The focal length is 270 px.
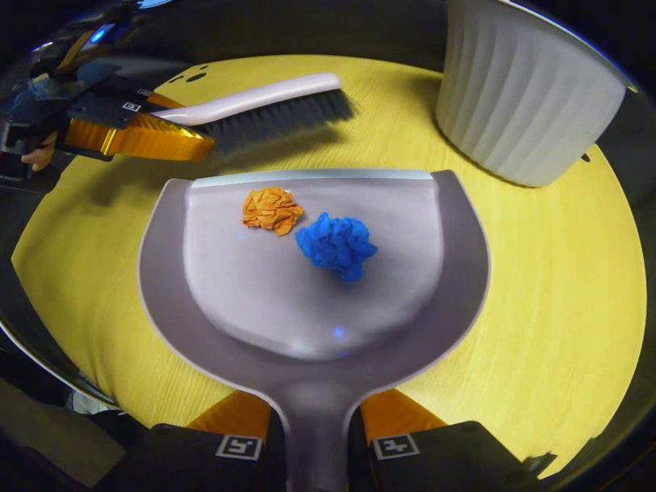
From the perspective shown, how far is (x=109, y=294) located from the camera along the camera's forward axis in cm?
19.4

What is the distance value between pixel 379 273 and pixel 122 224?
0.955 ft

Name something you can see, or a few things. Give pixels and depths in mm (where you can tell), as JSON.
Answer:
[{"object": "bin", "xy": [519, 108]}, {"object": "dustpan", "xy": [310, 286], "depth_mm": 171}, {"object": "desk", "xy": [560, 302]}]

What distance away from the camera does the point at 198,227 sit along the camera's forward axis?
0.184m

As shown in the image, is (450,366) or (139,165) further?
(139,165)

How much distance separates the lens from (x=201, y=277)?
0.170 m

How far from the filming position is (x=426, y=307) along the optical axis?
0.522ft

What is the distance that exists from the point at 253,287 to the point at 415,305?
11.1 centimetres

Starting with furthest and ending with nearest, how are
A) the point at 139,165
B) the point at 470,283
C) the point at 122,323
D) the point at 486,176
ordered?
the point at 139,165
the point at 486,176
the point at 122,323
the point at 470,283

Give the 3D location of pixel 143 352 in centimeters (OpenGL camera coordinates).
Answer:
(-16.1, -10.4, -16.6)

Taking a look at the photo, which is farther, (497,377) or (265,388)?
(497,377)

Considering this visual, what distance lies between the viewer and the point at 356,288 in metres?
0.170

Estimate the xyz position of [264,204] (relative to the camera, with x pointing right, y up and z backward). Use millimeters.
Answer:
(-45, 34, -179)

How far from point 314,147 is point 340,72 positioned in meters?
0.252

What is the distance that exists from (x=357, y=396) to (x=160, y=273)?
14.2 cm

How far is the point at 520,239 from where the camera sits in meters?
0.191

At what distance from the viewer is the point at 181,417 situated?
139 millimetres

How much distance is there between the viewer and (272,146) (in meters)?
0.266
